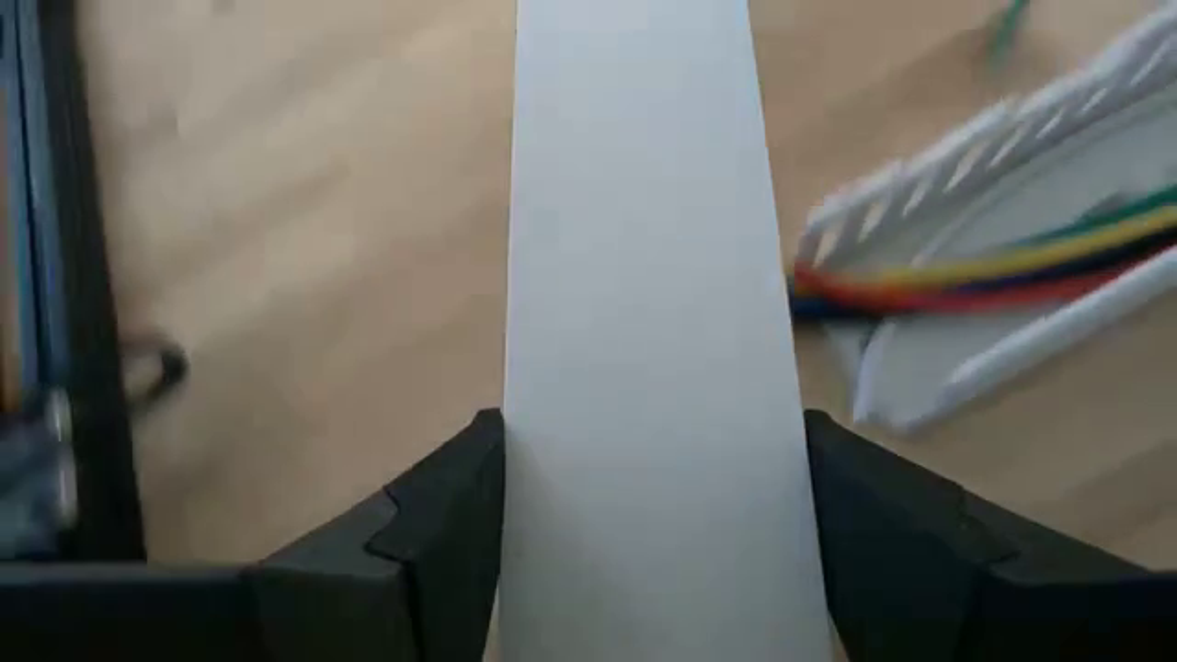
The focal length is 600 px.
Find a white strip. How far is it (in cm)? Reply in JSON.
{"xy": [664, 561], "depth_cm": 9.2}
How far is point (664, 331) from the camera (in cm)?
10.6
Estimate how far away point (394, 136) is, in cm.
26.0
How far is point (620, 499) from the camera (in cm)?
9.6
